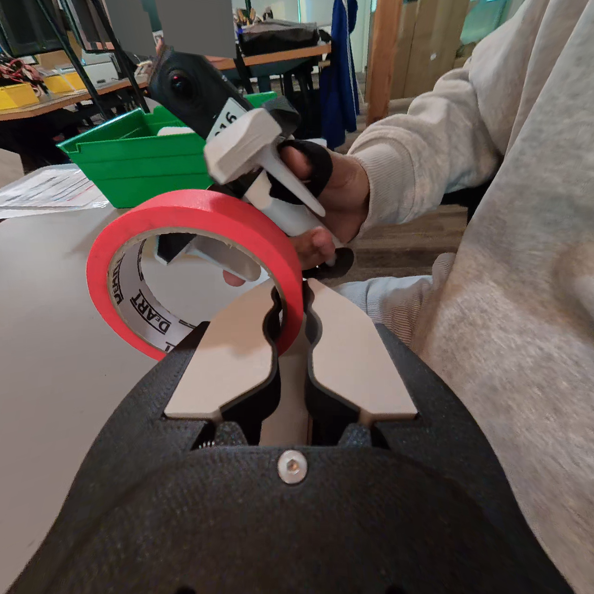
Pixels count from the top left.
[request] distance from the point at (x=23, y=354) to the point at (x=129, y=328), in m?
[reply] around 0.214 metres
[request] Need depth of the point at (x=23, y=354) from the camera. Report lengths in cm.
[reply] around 23.5 centimetres
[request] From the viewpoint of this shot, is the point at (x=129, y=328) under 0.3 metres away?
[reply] yes
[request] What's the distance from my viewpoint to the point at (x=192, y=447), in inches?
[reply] around 2.2 inches
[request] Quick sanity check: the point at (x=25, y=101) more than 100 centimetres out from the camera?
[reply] yes
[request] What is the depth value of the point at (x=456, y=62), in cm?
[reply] around 316.6 centimetres
